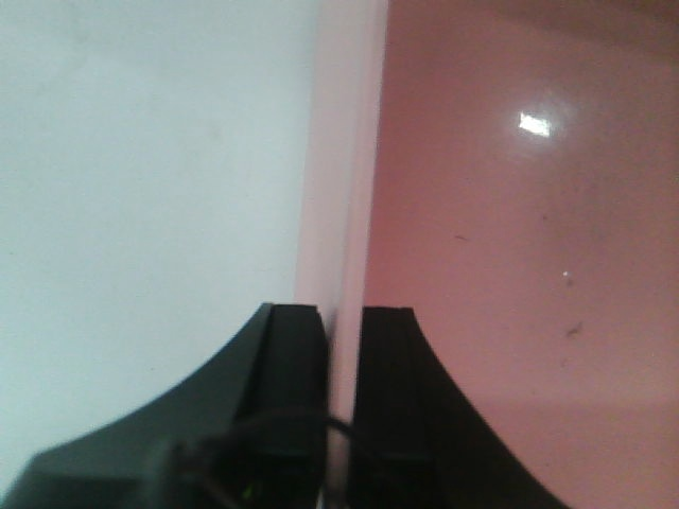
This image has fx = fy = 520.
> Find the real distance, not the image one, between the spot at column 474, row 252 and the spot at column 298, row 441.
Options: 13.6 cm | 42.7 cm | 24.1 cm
13.6 cm
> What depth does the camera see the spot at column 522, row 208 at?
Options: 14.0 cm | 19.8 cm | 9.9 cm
19.8 cm
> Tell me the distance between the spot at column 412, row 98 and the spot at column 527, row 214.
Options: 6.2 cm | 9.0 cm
6.2 cm
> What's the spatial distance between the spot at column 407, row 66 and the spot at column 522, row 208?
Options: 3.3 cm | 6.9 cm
6.9 cm
